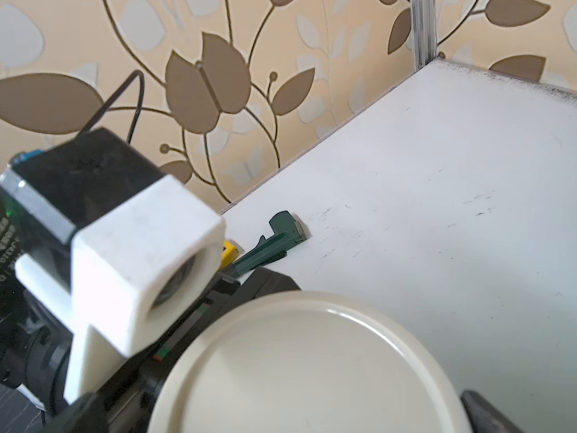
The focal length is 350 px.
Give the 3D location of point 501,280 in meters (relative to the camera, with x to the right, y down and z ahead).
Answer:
(0.243, 0.068, 0.415)

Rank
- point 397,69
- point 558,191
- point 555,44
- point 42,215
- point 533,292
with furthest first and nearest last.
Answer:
point 397,69
point 555,44
point 558,191
point 533,292
point 42,215

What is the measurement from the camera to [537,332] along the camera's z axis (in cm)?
37.0

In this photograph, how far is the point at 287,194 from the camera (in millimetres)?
626

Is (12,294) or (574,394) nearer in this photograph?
(12,294)

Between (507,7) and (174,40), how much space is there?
1.812 feet

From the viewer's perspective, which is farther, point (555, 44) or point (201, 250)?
point (555, 44)

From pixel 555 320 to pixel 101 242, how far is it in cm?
44.0

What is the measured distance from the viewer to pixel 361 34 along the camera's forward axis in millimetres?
710

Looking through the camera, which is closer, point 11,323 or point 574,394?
point 11,323

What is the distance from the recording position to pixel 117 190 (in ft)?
0.292

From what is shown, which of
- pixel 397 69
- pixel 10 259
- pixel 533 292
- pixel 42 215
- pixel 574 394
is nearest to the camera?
pixel 42 215

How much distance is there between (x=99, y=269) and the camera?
0.078m

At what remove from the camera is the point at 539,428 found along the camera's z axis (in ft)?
1.053

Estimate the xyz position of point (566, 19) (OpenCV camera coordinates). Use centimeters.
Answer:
(41.0, -27.3, 53.6)

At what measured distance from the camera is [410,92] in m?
0.707

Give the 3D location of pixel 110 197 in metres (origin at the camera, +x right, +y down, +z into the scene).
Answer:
(-0.045, -0.005, 0.087)

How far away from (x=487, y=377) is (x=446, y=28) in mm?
635

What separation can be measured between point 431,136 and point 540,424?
1.350ft

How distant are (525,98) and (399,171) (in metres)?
0.236

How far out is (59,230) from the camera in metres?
0.080

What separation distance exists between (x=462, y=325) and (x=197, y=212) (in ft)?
1.280

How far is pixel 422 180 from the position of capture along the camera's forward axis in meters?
0.549
